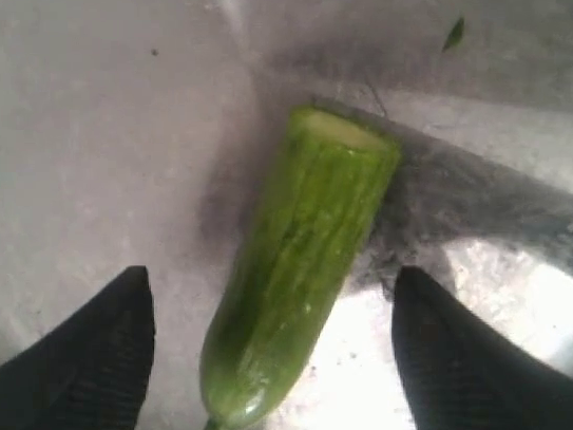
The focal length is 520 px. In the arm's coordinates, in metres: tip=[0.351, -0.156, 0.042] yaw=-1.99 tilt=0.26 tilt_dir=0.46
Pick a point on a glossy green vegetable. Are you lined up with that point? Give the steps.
Glossy green vegetable: pixel (295, 274)
Going straight down, the gripper lands at: (274, 304)
Gap right in the image ≈ 0.006 m
Gap up in the image ≈ 0.010 m
Image right, in the arm's axes = (cos(yaw), sin(yaw)) = (cos(-1.99), sin(-1.99)) = (-0.407, -0.913)
Image up, in the arm's axes = (-sin(yaw), cos(yaw)) = (0.913, -0.407)
Move = gap right × image right + gap up × image up = 0.006 × (-0.407, -0.913) + 0.010 × (0.913, -0.407) = (0.007, -0.010) m
New position = tip + move = (0.351, -0.156) + (0.007, -0.010) = (0.358, -0.166) m
Length of the move = √(0.007² + (-0.010)²) = 0.012 m
Lined up (within 0.02 m)? 0.012 < 0.02, so yes
